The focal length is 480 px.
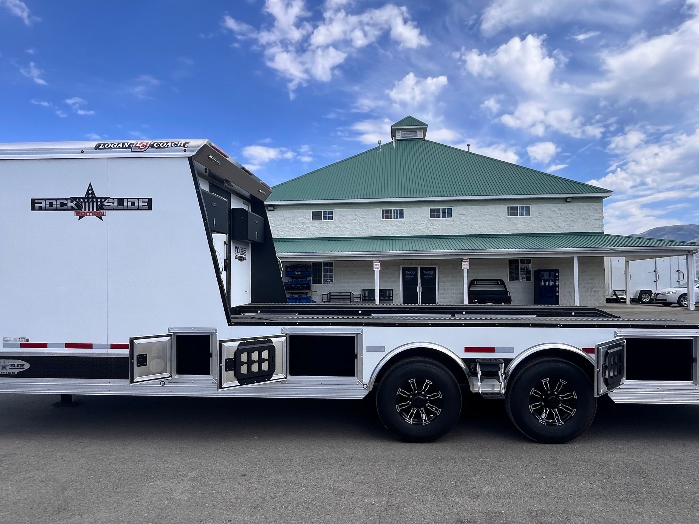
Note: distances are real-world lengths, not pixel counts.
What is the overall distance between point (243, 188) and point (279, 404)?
2.96 m

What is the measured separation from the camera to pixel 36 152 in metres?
5.03

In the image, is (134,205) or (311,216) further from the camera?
(311,216)

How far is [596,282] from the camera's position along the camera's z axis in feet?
75.1

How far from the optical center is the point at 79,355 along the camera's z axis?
16.3ft

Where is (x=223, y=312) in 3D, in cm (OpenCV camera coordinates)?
(-130, 54, 496)

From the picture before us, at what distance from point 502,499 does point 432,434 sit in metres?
1.22

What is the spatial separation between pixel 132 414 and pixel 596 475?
5.27 meters

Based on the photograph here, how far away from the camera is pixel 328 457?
178 inches

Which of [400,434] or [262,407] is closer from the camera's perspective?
[400,434]

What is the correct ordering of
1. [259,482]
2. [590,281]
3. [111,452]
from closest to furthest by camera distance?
[259,482]
[111,452]
[590,281]

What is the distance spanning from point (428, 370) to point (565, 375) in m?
1.37

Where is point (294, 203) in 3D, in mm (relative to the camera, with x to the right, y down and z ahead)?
(-2856, -3007, 25186)

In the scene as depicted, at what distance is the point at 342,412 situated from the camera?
600cm

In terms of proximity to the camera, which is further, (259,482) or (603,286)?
(603,286)

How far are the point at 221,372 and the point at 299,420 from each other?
153cm

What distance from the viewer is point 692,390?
465 centimetres

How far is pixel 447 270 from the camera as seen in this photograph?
23.2 metres

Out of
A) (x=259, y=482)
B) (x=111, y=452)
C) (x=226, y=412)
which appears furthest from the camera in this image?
(x=226, y=412)

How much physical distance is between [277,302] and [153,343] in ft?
9.17

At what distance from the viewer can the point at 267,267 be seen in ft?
24.1

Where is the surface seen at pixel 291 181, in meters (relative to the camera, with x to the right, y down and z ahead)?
(-3.26, -4.52, 27.31)

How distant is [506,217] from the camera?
80.0 feet
